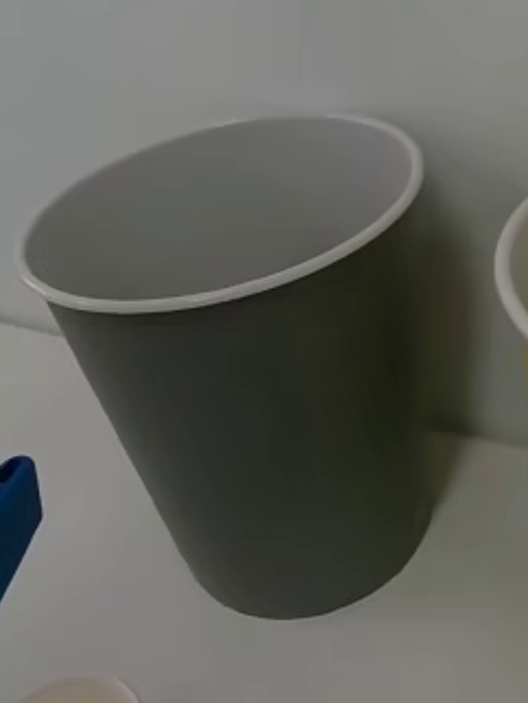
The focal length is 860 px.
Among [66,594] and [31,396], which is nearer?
[66,594]

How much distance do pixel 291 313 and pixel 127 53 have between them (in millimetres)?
292

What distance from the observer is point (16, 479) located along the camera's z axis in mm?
147

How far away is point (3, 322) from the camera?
2.839ft

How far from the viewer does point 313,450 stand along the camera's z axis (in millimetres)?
423

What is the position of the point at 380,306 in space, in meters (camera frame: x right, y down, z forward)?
(0.054, -0.021, 0.397)

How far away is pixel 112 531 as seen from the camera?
59.3 cm

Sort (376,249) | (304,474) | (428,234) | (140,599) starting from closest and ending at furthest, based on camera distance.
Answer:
(376,249)
(304,474)
(428,234)
(140,599)

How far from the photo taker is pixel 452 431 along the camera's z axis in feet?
1.940

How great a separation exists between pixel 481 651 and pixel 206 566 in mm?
153

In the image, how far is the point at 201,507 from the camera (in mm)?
457

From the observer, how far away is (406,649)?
0.467m

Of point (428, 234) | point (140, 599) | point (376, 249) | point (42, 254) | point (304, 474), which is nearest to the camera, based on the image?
point (376, 249)

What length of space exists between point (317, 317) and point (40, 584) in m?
0.302

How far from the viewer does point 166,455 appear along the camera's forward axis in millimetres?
436

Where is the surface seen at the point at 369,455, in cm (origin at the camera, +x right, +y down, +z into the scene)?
(5.5, 5.2, 44.5)

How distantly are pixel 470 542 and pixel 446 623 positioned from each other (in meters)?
0.055

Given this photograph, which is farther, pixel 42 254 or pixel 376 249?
pixel 42 254

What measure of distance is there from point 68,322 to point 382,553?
0.219 meters

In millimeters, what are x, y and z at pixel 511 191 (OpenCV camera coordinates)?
(136, -87, 453)

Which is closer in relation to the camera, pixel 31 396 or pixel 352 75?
pixel 352 75

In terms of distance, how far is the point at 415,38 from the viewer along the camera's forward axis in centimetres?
43.5

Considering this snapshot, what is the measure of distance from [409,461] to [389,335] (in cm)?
9.6
